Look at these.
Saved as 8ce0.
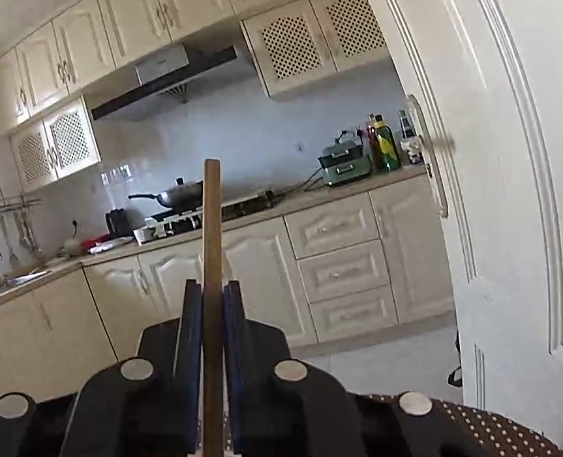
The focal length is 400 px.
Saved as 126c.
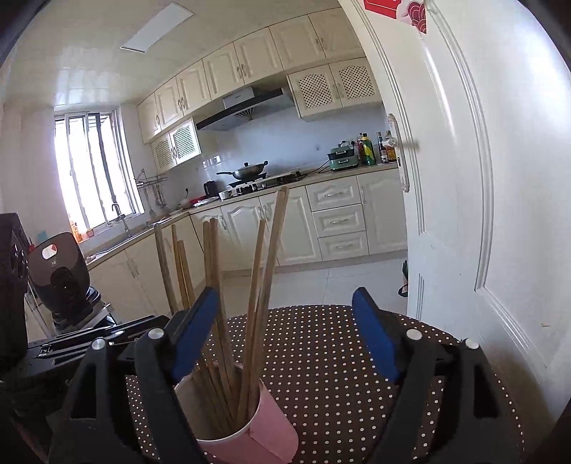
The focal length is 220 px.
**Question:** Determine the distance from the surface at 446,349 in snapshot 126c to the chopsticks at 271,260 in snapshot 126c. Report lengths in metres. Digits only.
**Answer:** 0.12

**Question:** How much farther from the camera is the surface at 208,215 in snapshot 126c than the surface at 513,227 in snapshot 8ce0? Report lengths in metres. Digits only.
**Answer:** 1.49

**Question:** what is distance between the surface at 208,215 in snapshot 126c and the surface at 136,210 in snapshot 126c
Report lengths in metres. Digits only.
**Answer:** 0.93

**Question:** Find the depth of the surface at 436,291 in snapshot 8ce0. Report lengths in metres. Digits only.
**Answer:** 1.76

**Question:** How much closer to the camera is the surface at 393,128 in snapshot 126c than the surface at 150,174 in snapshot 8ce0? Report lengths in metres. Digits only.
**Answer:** 1.85

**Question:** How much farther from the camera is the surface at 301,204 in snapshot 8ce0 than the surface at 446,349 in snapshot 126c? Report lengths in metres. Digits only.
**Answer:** 1.72

